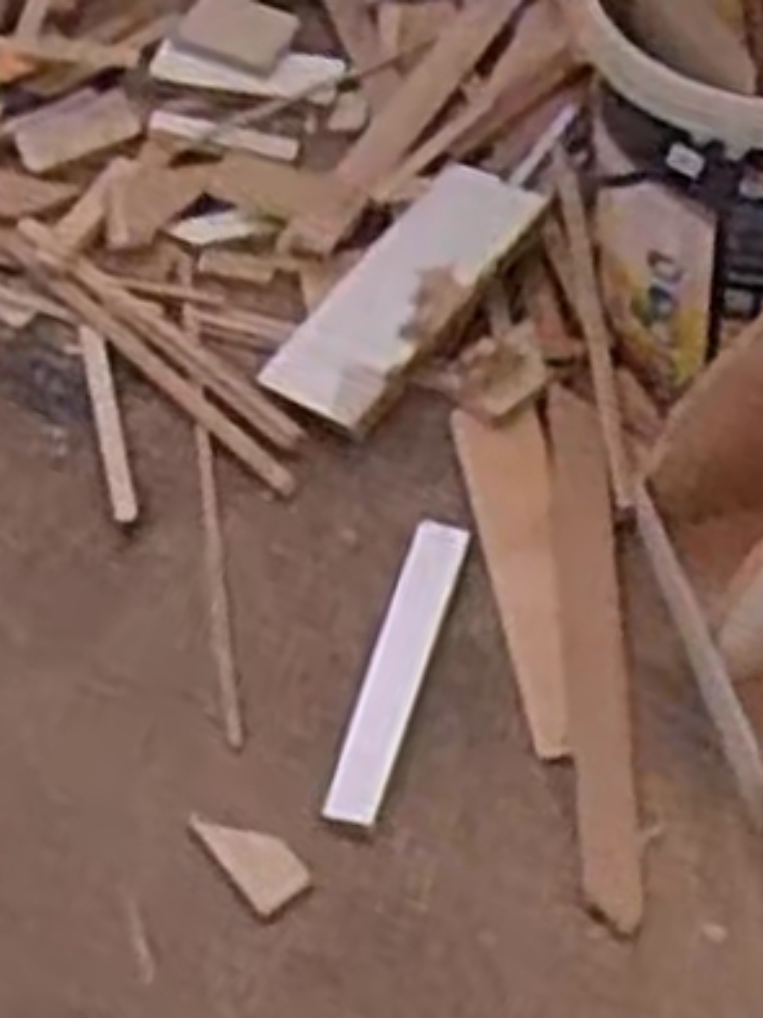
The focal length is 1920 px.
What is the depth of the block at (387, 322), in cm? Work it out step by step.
Edge pixels: (499, 176), (302, 408)
Actual size ≈ 27.2 cm
Apparent size = √((499 − 302)² + (408 − 176)²) = 304 px
Distance from the camera = focal length × actual size / apparent size = 1920 × 27.2 / 304 = 171.8 cm
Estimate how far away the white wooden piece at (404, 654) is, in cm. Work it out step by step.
Edge pixels: (446, 524), (343, 825)
Actual size ≈ 25.6 cm
Apparent size = √((446 − 343)² + (825 − 524)²) = 318 px
Distance from the camera = focal length × actual size / apparent size = 1920 × 25.6 / 318 = 154.6 cm
